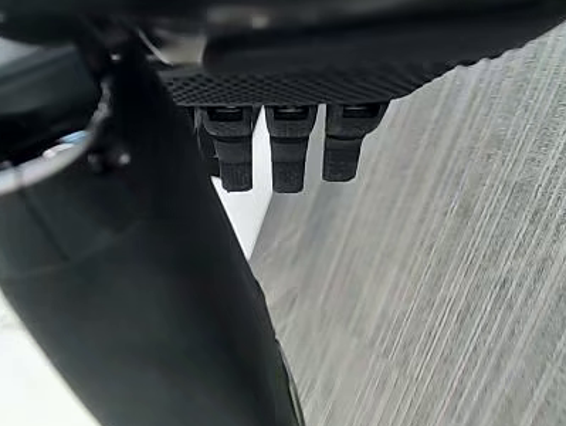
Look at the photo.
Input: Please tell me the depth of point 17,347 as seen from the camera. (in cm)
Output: About 90.9 cm.
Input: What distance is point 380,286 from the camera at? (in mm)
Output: It's 802 mm away.
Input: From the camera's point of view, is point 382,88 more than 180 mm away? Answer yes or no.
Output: No
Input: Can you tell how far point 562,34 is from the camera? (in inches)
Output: Close to 25.9 in.
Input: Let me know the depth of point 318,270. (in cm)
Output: I'd estimate 94.9 cm.
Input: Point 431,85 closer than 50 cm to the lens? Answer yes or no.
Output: No
